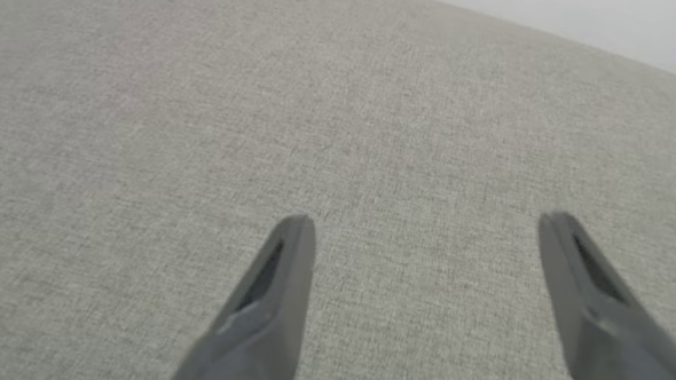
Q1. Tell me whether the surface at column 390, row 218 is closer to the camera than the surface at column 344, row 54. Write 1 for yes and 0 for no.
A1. 1

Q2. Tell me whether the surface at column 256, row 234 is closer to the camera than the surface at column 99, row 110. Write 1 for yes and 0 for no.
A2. 1

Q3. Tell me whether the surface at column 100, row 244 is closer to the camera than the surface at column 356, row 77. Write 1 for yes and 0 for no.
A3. 1

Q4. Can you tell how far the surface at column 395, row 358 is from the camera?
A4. 19.2 centimetres.

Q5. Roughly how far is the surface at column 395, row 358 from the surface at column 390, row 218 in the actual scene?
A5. 6.1 centimetres.

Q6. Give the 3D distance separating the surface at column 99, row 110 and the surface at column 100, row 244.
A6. 8.2 centimetres.

